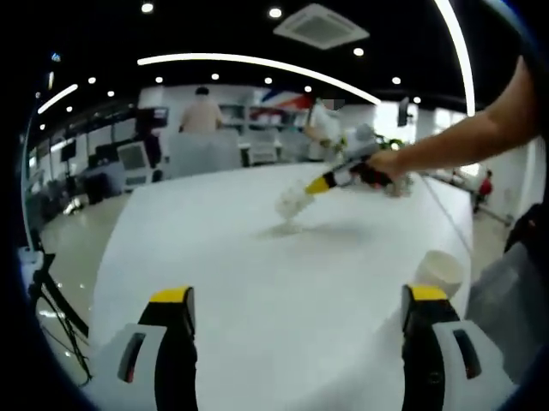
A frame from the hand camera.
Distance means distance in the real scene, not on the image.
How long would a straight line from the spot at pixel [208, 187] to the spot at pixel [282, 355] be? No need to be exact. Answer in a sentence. The spot at pixel [208, 187] and the spot at pixel [282, 355] sit about 0.73 meters from each other.
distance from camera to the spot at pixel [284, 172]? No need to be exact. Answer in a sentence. The depth at the spot at pixel [284, 172] is 1.05 meters.
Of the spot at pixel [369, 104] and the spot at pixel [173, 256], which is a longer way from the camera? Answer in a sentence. Of the spot at pixel [369, 104] and the spot at pixel [173, 256], the one with the larger depth is the spot at pixel [369, 104].
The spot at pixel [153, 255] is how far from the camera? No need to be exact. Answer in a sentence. The depth at the spot at pixel [153, 255] is 0.30 meters.
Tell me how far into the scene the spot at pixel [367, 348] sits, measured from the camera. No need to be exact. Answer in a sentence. The depth at the spot at pixel [367, 348] is 0.18 meters.
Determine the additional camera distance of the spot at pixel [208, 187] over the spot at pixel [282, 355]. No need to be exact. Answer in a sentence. The distance from the camera to the spot at pixel [208, 187] minus the distance to the spot at pixel [282, 355] comes out to 0.57 meters.
